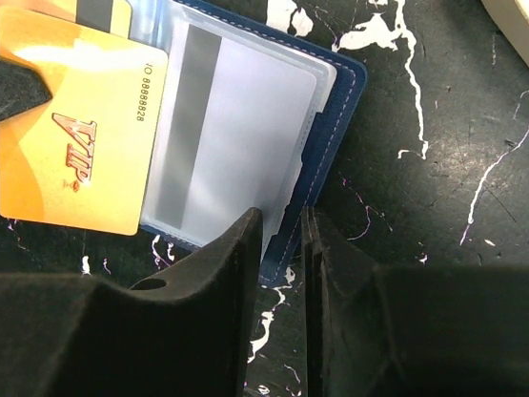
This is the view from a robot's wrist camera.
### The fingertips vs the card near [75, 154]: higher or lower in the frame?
lower

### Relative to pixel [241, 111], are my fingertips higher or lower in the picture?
lower

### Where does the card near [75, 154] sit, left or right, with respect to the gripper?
left

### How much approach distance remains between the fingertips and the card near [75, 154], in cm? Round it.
2 centimetres

